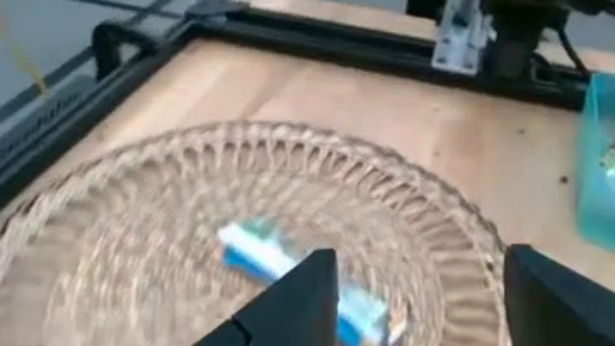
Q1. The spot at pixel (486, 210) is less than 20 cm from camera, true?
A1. no

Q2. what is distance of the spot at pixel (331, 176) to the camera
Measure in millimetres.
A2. 473 mm

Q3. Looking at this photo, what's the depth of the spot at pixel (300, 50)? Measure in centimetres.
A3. 64.2 cm

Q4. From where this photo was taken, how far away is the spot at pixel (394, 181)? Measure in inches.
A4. 18.4 in

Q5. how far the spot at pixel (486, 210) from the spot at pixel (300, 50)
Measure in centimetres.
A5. 30.4 cm

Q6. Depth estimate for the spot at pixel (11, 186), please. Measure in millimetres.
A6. 439 mm

